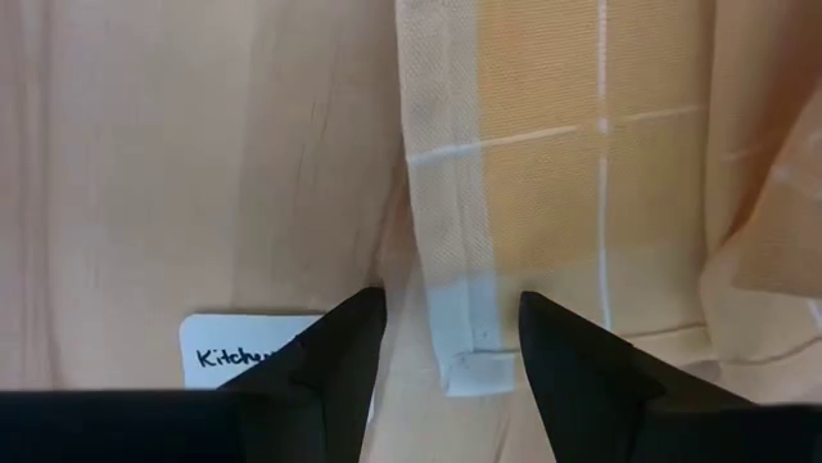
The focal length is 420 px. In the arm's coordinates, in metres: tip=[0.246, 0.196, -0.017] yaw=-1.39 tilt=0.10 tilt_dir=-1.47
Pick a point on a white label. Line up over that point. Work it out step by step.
White label: pixel (244, 354)
Where the gripper would land: (453, 303)
Gap right in the picture ≈ -0.053 m
Gap up in the picture ≈ -0.009 m
Picture right, in the arm's axes = (cos(yaw), sin(yaw)) = (cos(-1.39), sin(-1.39)) = (0.180, -0.984)
Picture up, in the arm's axes = (-sin(yaw), cos(yaw)) = (0.984, 0.180)
Move = gap right × picture right + gap up × picture up = -0.053 × (0.180, -0.984) + (-0.009) × (0.984, 0.180) = (-0.018, 0.051) m
Goal = tip + move = (0.246, 0.196) + (-0.018, 0.051) = (0.228, 0.247) m
Length of the move = √((-0.018)² + 0.051²) = 0.054 m
Lined up before the move (within 0.02 m)? 0.054 ≥ 0.02, so no
